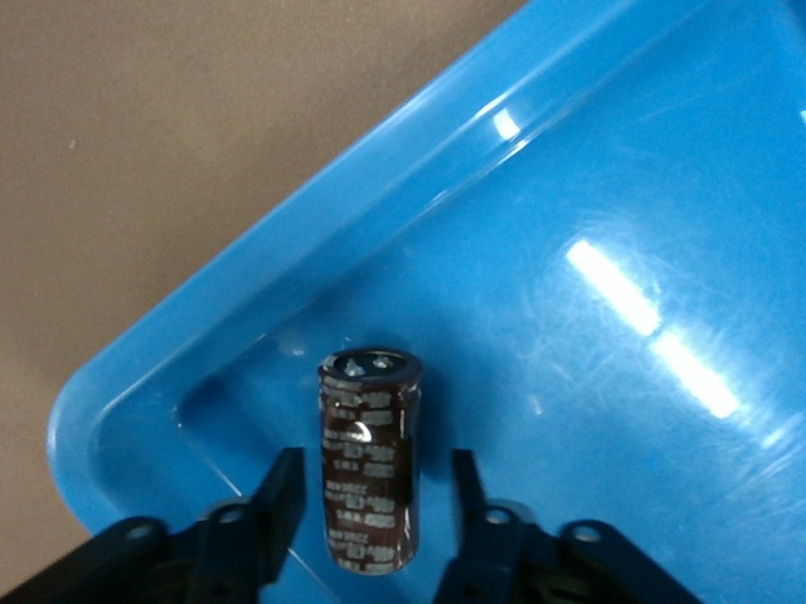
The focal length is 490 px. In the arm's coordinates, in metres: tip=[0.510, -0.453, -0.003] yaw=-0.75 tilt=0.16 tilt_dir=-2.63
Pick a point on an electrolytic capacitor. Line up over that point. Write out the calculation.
Electrolytic capacitor: at (368, 473)
Where the gripper would land: (376, 491)
Gap right in the picture ≈ 0.002 m
Gap up in the picture ≈ 0.023 m
Picture right, in the arm's axes = (cos(yaw), sin(yaw)) = (cos(-0.75), sin(-0.75)) = (0.732, -0.682)
Picture up, in the arm's axes = (-sin(yaw), cos(yaw)) = (0.682, 0.732)
Move = gap right × picture right + gap up × picture up = 0.002 × (0.732, -0.682) + 0.023 × (0.682, 0.732) = (0.017, 0.015) m
Goal = tip + move = (0.510, -0.453) + (0.017, 0.015) = (0.527, -0.438) m
Length of the move = √(0.017² + 0.015²) = 0.023 m
Already lined up (within 0.02 m)? 0.023 ≥ 0.02, so no
